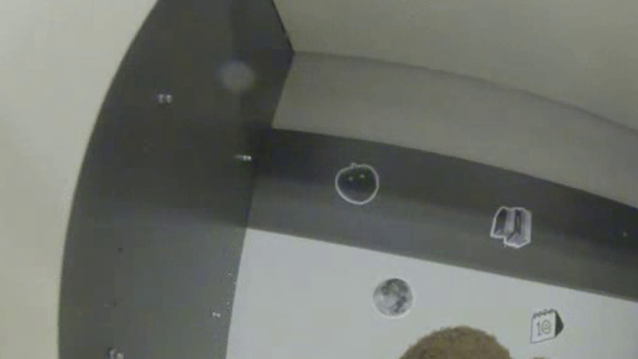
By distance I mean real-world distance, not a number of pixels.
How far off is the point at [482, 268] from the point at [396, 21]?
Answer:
31.0 centimeters
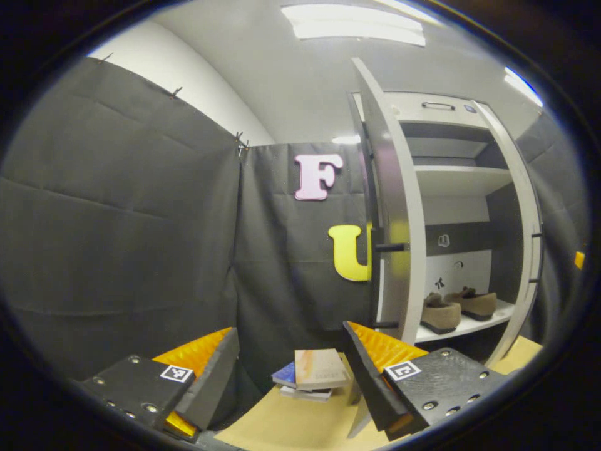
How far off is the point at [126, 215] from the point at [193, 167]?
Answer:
47.1 centimeters
